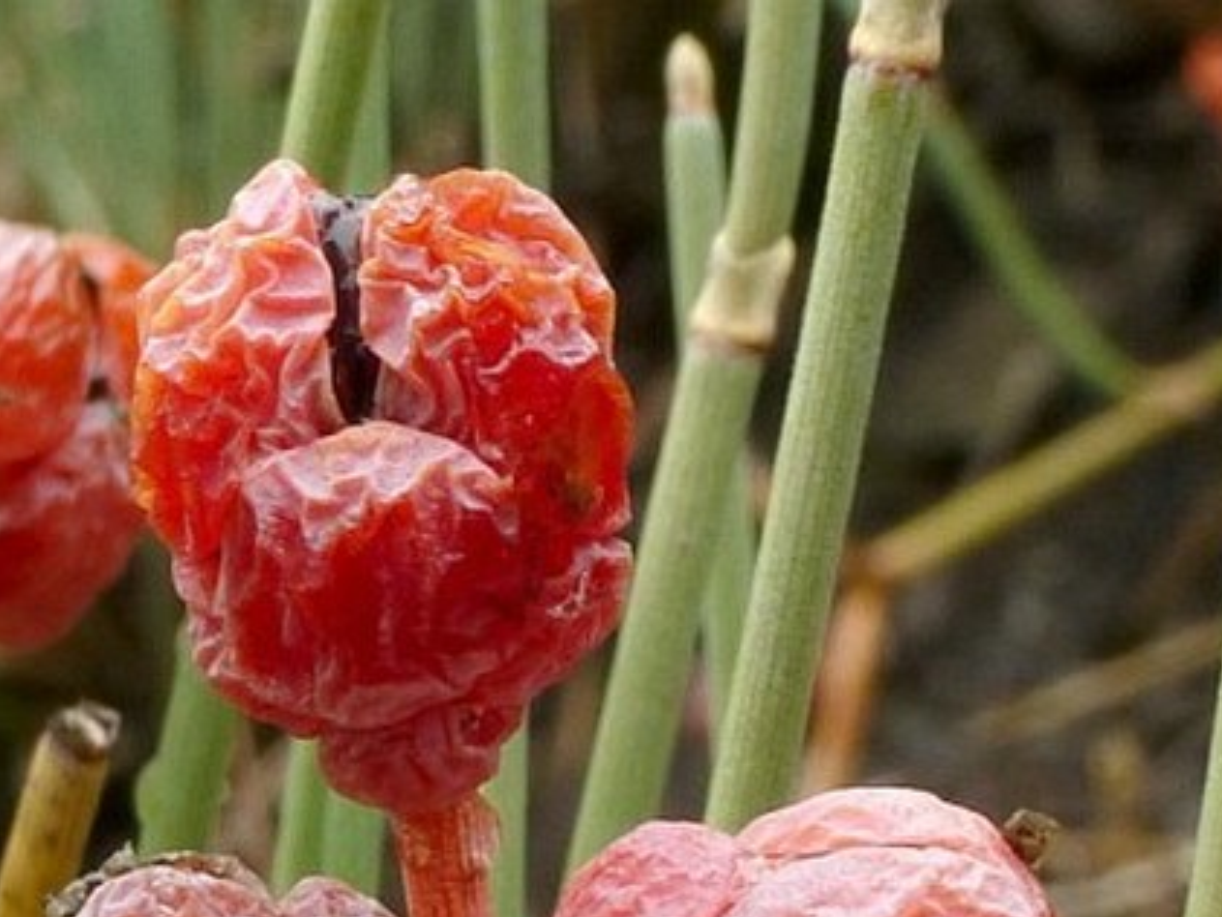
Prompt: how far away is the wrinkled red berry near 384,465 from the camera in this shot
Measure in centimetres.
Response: About 5.9 centimetres.

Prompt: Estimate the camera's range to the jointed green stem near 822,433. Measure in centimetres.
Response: Around 7.1 centimetres.

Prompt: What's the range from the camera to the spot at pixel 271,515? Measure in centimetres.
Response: The spot at pixel 271,515 sits about 5.9 centimetres away.

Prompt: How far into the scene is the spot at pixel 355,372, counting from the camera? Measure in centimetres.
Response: Its depth is about 6.1 centimetres.

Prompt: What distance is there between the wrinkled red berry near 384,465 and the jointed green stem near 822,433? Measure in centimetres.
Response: Close to 1.4 centimetres.

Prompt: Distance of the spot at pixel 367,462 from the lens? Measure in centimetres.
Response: That's 5.9 centimetres.

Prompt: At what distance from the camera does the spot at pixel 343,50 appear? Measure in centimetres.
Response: 7.2 centimetres from the camera.

